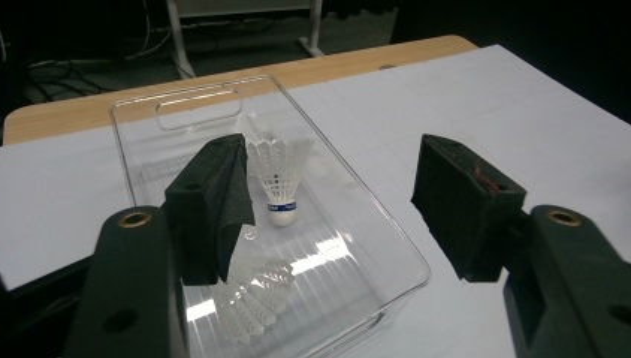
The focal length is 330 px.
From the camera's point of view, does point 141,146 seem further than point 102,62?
No

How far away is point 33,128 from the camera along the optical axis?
0.386 metres

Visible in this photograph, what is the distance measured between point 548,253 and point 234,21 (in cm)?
222.9

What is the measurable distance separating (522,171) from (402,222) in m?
0.192

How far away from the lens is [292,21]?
7.116 feet

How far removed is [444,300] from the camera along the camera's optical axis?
11.01 inches

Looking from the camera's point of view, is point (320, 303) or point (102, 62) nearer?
point (320, 303)

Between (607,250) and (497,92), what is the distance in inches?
21.21

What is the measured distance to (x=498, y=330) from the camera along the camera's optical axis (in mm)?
268

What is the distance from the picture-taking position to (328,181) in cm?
35.1

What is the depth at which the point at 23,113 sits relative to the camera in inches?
15.75

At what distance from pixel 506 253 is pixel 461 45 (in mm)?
696

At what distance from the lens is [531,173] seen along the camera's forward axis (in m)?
0.404

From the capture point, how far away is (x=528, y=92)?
21.00 inches

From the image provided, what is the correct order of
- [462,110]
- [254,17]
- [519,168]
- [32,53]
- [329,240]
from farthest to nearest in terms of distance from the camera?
[254,17] > [32,53] > [462,110] > [519,168] > [329,240]

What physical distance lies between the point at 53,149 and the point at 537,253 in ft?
1.397

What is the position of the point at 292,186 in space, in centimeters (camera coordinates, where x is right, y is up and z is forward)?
(-2.1, -0.7, 29.5)

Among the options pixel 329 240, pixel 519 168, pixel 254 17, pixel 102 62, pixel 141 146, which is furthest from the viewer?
pixel 254 17

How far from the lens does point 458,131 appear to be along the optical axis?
0.444 metres

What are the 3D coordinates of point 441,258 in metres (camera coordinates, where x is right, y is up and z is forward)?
(0.120, -0.075, 0.307)

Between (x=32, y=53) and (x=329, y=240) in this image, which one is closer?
(x=329, y=240)

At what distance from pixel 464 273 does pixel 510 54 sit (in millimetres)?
677

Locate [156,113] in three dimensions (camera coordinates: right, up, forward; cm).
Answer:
(-15.1, 6.2, 30.7)
